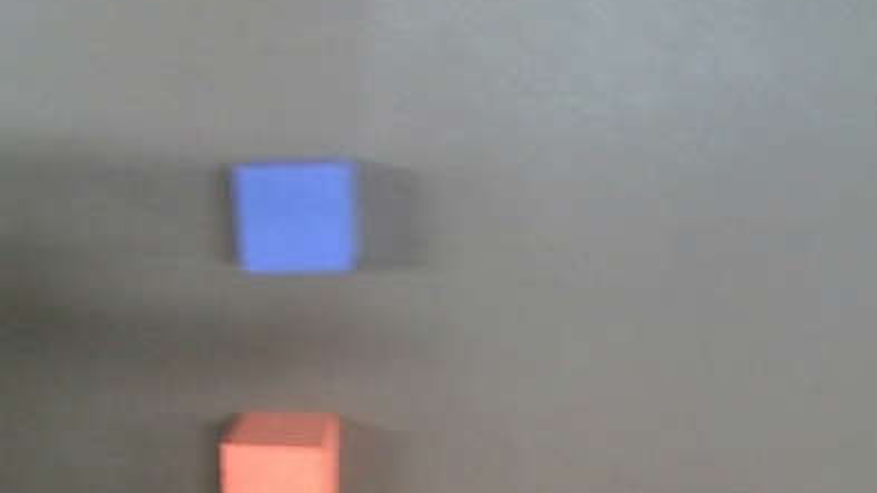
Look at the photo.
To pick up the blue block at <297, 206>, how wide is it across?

7.0 centimeters

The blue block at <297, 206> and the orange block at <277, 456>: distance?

15.7 centimeters

